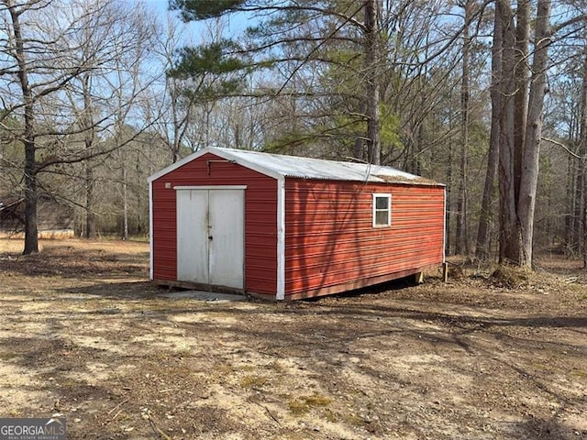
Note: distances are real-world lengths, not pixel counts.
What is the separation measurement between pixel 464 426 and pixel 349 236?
5.87 metres

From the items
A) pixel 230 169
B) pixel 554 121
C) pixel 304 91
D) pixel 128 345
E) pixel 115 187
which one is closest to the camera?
pixel 128 345

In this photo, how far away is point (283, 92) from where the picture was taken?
14648 millimetres

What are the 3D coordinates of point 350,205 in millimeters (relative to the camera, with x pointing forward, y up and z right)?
(9477, 263, 1060)

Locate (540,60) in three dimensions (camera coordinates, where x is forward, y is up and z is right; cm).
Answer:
(896, 278, 432)

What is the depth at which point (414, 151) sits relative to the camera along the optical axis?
21.1 metres

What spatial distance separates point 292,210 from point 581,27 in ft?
16.5

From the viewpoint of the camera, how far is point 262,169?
827 centimetres

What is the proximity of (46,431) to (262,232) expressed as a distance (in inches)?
207

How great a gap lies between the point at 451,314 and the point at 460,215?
1770 cm

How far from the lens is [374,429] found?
360 centimetres

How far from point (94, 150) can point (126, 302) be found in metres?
11.1

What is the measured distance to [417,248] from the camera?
1178 centimetres

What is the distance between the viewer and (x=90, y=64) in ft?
41.2

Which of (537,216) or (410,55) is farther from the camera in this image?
(537,216)

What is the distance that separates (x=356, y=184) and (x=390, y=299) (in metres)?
2.24

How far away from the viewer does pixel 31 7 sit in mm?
12250

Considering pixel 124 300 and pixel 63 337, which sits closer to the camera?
pixel 63 337

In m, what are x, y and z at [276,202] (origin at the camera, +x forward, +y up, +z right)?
(8.18, 0.29, -0.27)

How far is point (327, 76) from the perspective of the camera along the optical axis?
14.3 m

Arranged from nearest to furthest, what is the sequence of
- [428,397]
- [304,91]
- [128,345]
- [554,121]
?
[428,397] < [128,345] < [304,91] < [554,121]

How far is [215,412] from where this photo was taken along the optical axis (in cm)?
383

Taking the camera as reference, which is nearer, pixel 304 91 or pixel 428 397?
pixel 428 397
